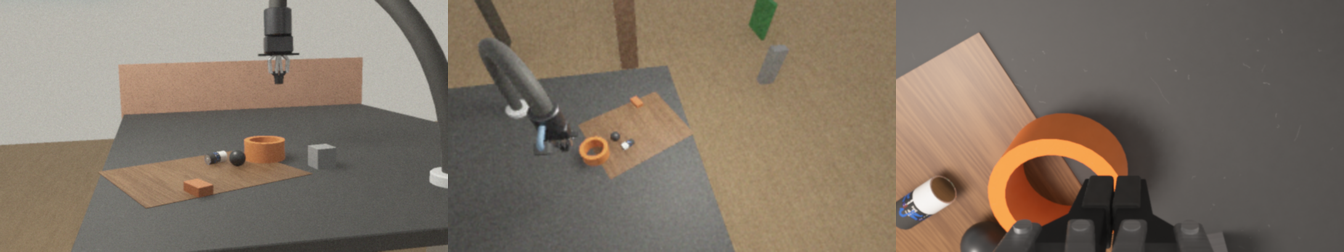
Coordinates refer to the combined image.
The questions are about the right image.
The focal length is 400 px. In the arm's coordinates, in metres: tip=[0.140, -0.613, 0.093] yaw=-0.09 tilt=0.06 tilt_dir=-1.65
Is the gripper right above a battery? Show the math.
Battery: pixel (922, 202)
Where the gripper would land: (1131, 62)
Offset right in the image ≈ -0.170 m
Offset up in the image ≈ -0.108 m
Image right, in the arm's axes = (cos(yaw), sin(yaw)) = (cos(-0.09), sin(-0.09)) = (0.996, -0.090)
Image up, in the arm's axes = (-sin(yaw), cos(yaw)) = (0.090, 0.996)
Move = offset right × image right + offset up × image up = -0.170 × (0.996, -0.090) + (-0.108) × (0.090, 0.996) = (-0.179, -0.092) m
New position = tip + move = (0.140, -0.613) + (-0.179, -0.092) = (-0.039, -0.705) m
Distance to move = √((-0.179)² + (-0.092)²) = 0.201 m
Lined up (within 0.02 m)? 0.201 ≥ 0.02, so no
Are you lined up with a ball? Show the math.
Ball: pixel (980, 242)
Where the gripper would land: (1131, 62)
Offset right in the image ≈ -0.126 m
Offset up in the image ≈ -0.141 m
Image right, in the arm's axes = (cos(yaw), sin(yaw)) = (cos(-0.09), sin(-0.09)) = (0.996, -0.090)
Image up, in the arm's axes = (-sin(yaw), cos(yaw)) = (0.090, 0.996)
Move = offset right × image right + offset up × image up = -0.126 × (0.996, -0.090) + (-0.141) × (0.090, 0.996) = (-0.138, -0.129) m
New position = tip + move = (0.140, -0.613) + (-0.138, -0.129) = (0.002, -0.742) m
Distance to move = √((-0.138)² + (-0.129)²) = 0.189 m
Lined up (within 0.02 m)? 0.189 ≥ 0.02, so no
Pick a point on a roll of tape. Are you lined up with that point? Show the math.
Roll of tape: pixel (1050, 140)
Where the gripper would land: (1131, 62)
Offset right in the image ≈ -0.055 m
Offset up in the image ≈ -0.041 m
Image right, in the arm's axes = (cos(yaw), sin(yaw)) = (cos(-0.09), sin(-0.09)) = (0.996, -0.090)
Image up, in the arm's axes = (-sin(yaw), cos(yaw)) = (0.090, 0.996)
Move = offset right × image right + offset up × image up = -0.055 × (0.996, -0.090) + (-0.041) × (0.090, 0.996) = (-0.058, -0.036) m
New position = tip + move = (0.140, -0.613) + (-0.058, -0.036) = (0.082, -0.649) m
Distance to move = √((-0.058)² + (-0.036)²) = 0.068 m
Lined up (within 0.02 m)? 0.068 ≥ 0.02, so no
